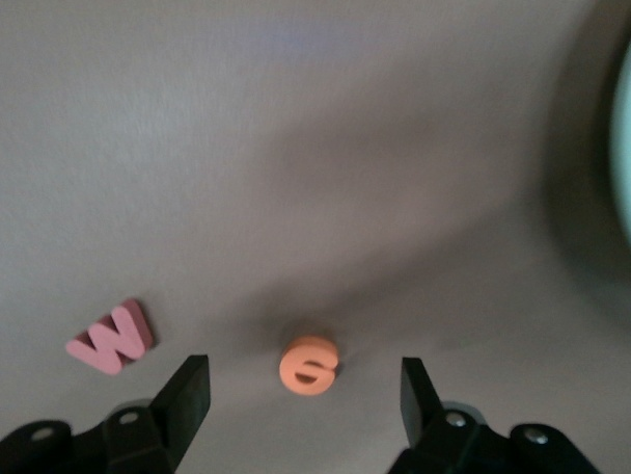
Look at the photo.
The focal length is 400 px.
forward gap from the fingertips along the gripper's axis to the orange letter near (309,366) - 1.7 cm
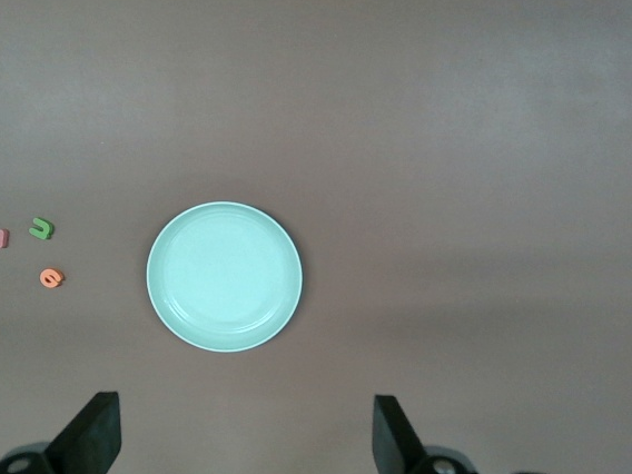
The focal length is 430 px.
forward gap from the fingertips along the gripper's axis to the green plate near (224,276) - 40.7 cm
